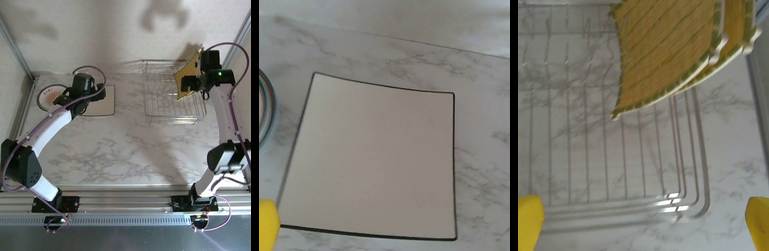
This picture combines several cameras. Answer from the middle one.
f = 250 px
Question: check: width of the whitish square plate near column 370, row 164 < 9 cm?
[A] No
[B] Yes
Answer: [A] No

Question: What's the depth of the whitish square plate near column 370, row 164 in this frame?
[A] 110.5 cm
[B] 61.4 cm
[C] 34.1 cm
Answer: [C] 34.1 cm

